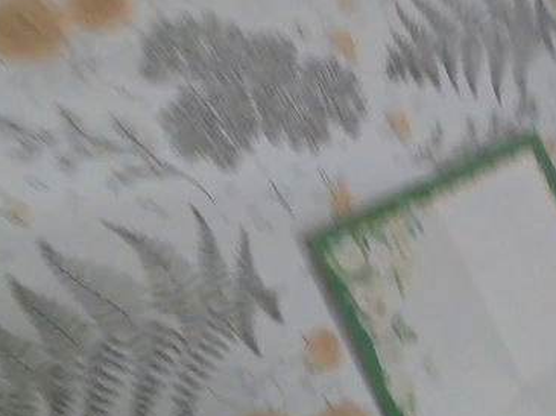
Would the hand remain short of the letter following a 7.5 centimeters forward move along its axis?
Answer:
yes
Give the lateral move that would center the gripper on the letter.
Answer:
13.1 centimeters to the right to line up with the letter.
